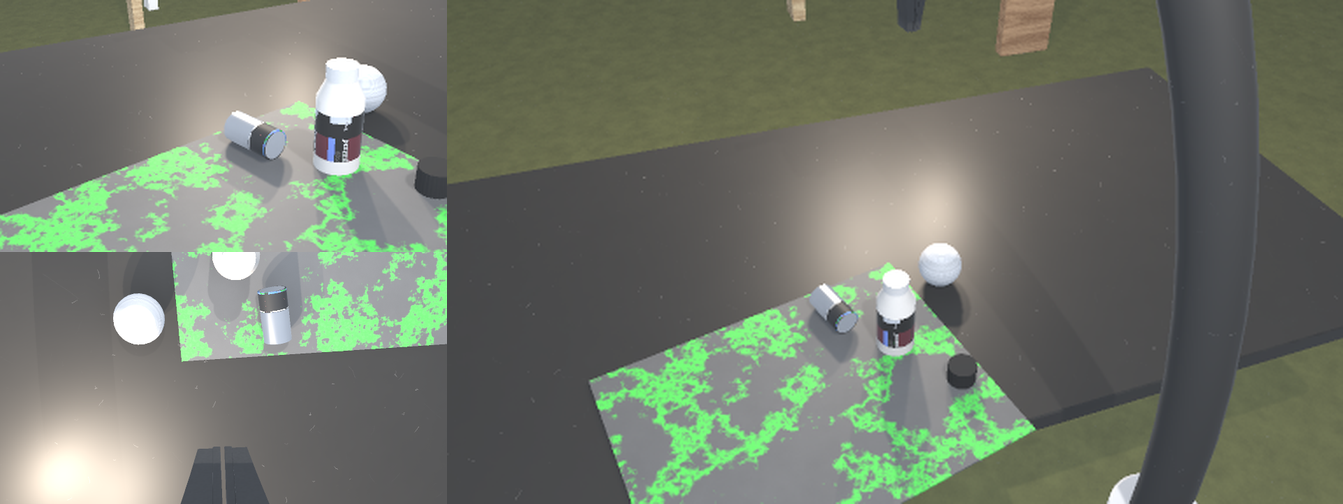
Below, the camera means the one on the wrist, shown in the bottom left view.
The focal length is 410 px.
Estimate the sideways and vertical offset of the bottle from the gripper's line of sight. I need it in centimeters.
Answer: The move is 1.7 cm right and 3.6 cm up.
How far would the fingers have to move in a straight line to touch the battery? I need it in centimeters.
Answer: I'd put it at 36.2 cm.
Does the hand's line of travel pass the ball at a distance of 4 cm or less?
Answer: no
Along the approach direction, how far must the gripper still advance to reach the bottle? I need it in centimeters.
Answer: 27.8 cm more.
